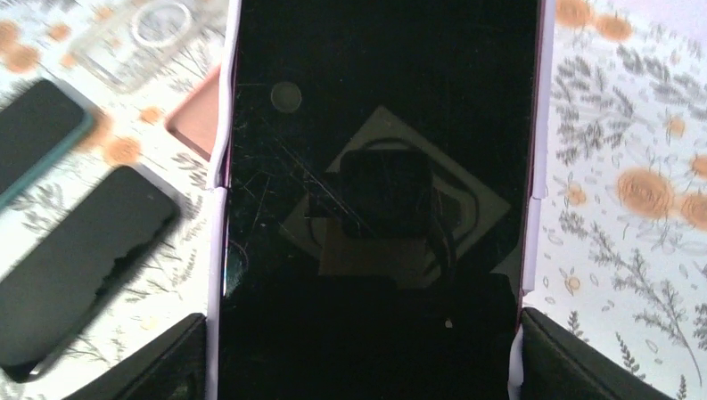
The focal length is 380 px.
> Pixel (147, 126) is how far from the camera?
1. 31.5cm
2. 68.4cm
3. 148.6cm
1. 31.5cm
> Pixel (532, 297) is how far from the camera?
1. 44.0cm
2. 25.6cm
2. 25.6cm
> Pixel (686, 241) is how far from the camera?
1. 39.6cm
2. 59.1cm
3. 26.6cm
3. 26.6cm
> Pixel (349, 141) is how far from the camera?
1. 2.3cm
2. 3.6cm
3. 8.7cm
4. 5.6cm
3. 8.7cm
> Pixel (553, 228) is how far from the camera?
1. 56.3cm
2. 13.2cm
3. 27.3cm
3. 27.3cm
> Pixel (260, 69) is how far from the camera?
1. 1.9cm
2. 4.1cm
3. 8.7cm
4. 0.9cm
3. 8.7cm
